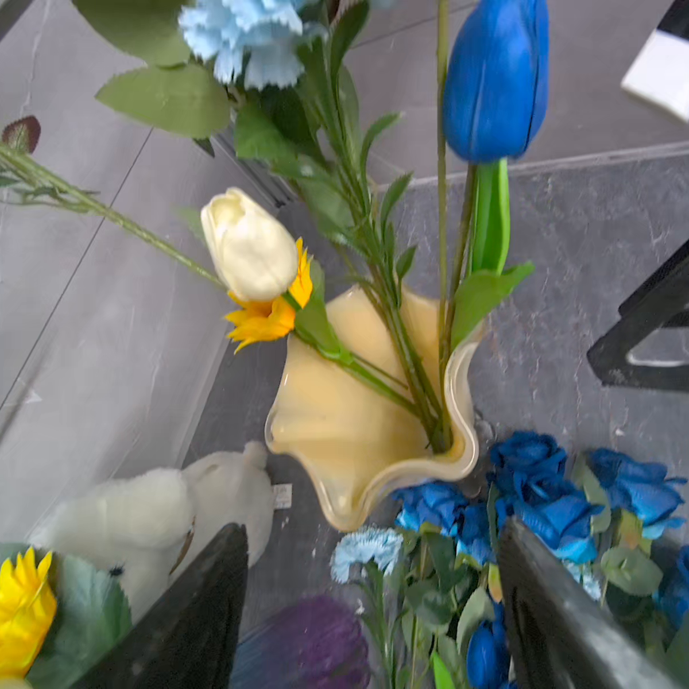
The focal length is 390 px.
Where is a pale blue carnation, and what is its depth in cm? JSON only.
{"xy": [369, 544], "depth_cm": 36.1}
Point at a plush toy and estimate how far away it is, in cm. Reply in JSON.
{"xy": [143, 522], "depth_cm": 33.0}
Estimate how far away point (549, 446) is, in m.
0.351
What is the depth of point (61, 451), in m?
0.480
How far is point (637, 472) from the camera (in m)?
0.300
